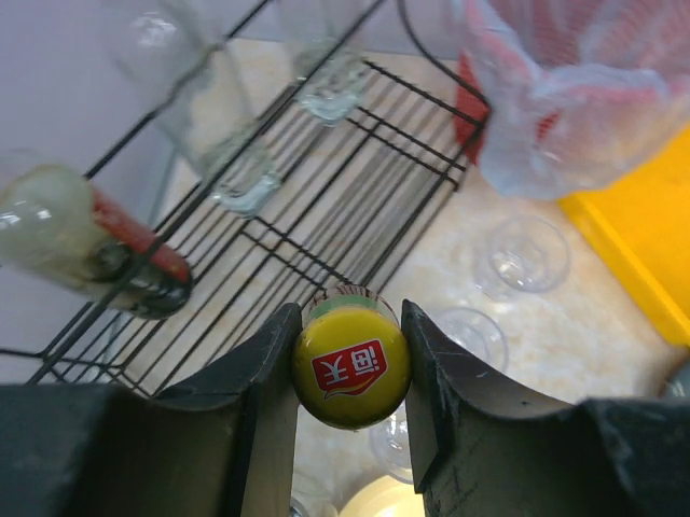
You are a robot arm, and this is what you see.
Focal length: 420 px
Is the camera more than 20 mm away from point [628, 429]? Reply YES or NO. YES.
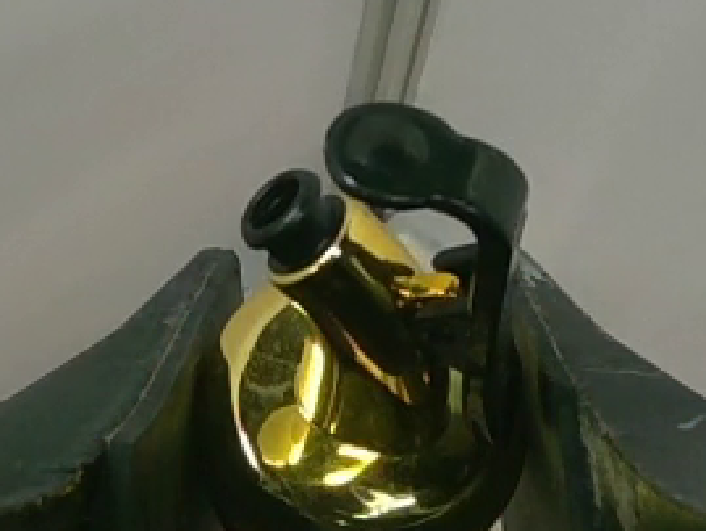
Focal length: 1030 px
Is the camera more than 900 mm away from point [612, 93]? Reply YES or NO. NO.
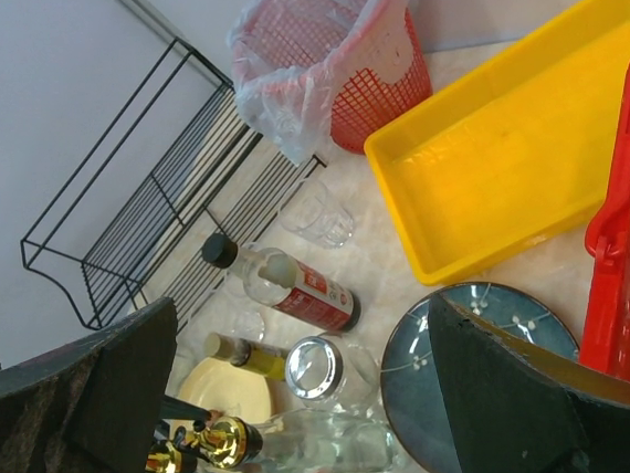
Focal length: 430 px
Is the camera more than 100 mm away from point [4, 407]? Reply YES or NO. NO.
